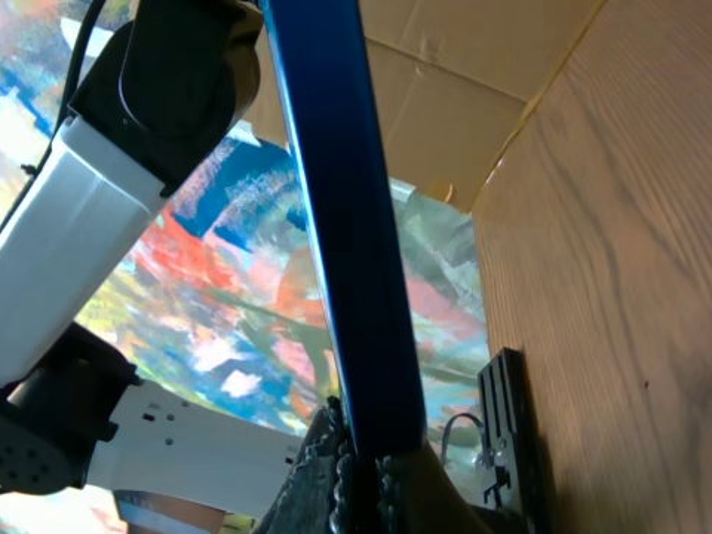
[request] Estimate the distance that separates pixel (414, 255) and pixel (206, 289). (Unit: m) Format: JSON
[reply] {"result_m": 0.479}
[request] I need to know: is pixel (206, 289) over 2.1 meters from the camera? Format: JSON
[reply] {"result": false}
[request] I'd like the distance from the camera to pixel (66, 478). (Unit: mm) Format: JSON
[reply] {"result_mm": 295}
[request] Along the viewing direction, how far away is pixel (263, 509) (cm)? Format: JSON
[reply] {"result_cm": 32.9}
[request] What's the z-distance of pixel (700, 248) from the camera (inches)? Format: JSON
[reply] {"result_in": 13.7}
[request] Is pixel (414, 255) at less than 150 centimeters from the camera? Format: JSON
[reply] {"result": true}
